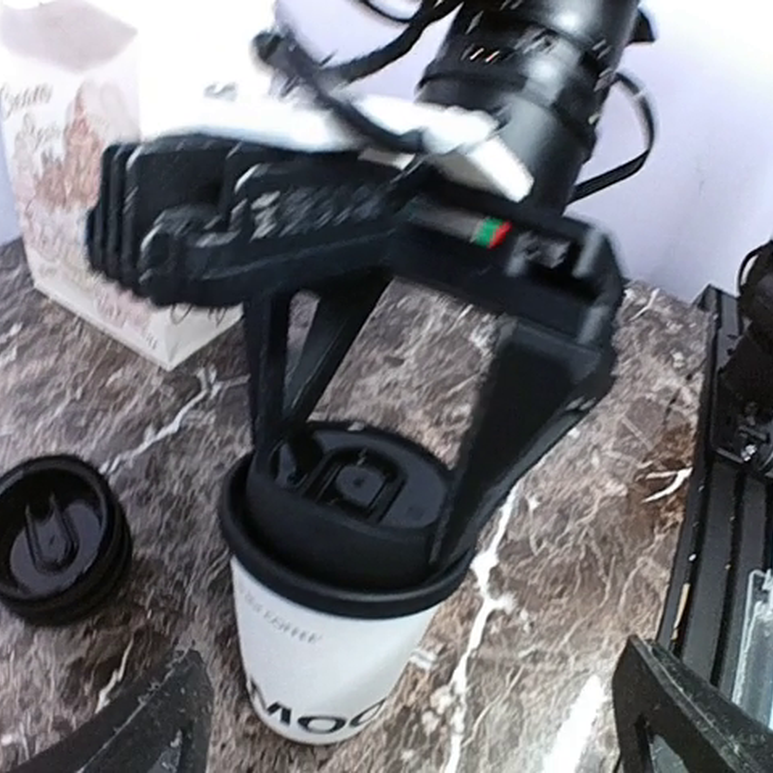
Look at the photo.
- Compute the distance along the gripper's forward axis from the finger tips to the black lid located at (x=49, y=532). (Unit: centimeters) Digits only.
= 12.9
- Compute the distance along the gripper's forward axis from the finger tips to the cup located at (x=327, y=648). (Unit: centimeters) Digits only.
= 5.0
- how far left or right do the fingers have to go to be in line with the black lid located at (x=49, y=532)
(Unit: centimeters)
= 18.9 left
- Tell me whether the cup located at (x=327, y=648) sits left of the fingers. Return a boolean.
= true
